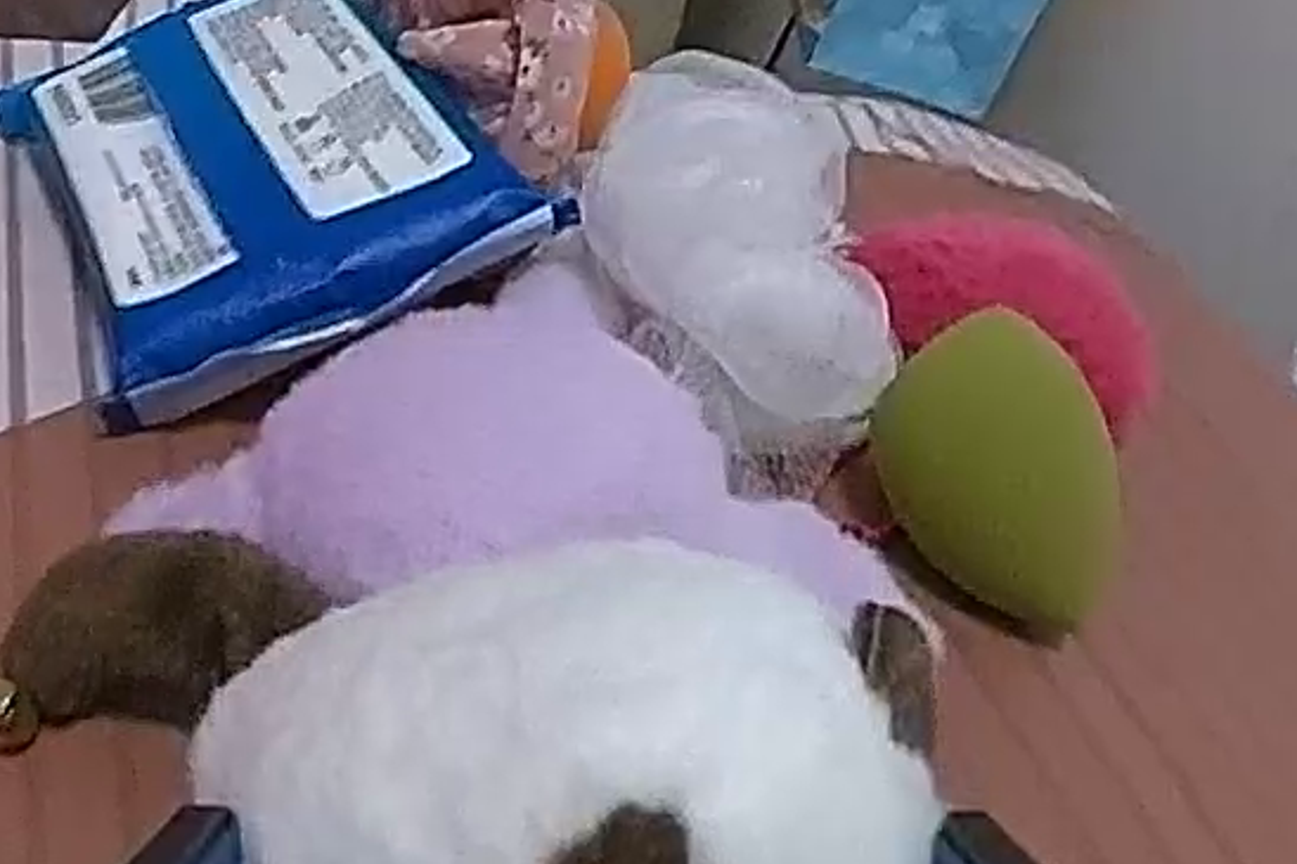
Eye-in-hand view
**Planning a pinch grasp on the green puff at 990,436: how wide is it? Measure in m. Number only.**
0.050

**Please tell me the depth of the white plush toy at 581,832 as seen from the camera. Measure in m. Number only.**
0.137

**Depth reading at the blue packet? Measure in m. Number only.**
0.317

**Please estimate how far the blue packet at 254,178 lies from the green puff at 990,436. Measure in m. Number only.**
0.138

